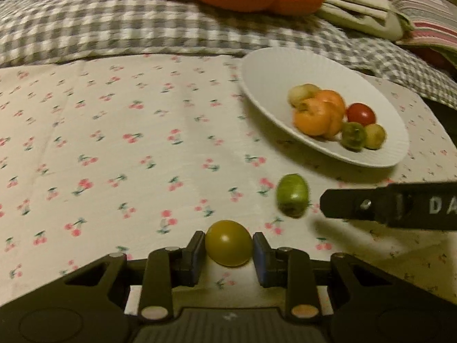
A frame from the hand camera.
Were the photo reflected across its horizontal midline, where would the grey checked pillow near (112, 26) end up, right or left?
Left.
Viewed in portrait after an anticlockwise quarter-turn, does the grey checked pillow near (112, 26) lie toward the top or bottom?
Bottom.
